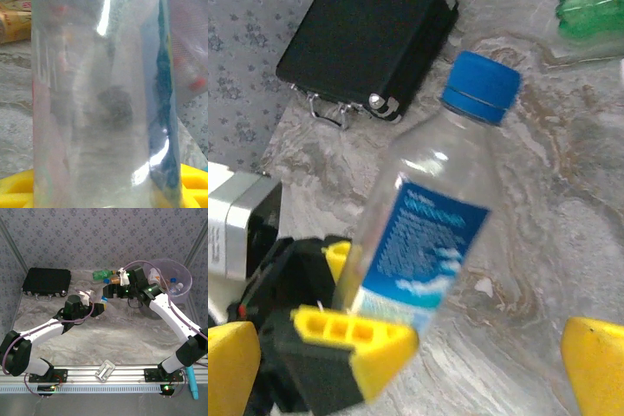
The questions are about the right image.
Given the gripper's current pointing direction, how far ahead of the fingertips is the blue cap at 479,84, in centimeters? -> About 7.0 centimeters.
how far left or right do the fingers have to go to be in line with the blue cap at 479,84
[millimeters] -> Around 28 millimeters right.
